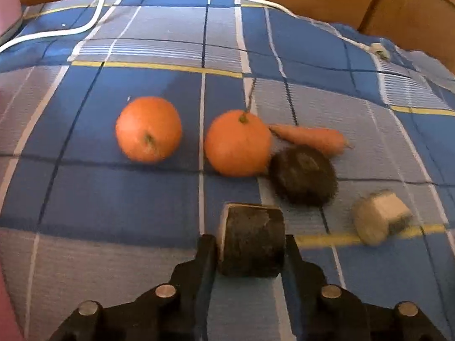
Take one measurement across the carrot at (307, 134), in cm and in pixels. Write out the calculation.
Real span ≈ 5.4 cm
Edge pixels: (278, 124), (345, 147)
Span in pixels = √((345 − 278)² + (147 − 124)²) = 71 px
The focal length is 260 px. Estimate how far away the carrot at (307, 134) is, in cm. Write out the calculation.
Depth = focal length × real span / span in pixels = 260 × 5.4 / 71 = 19.8 cm
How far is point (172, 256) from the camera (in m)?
0.124
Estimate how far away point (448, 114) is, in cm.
26.2
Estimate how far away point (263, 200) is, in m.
0.158
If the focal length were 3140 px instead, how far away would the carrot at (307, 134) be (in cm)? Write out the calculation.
Depth = focal length × real span / span in pixels = 3140 × 5.4 / 71 = 238.8 cm
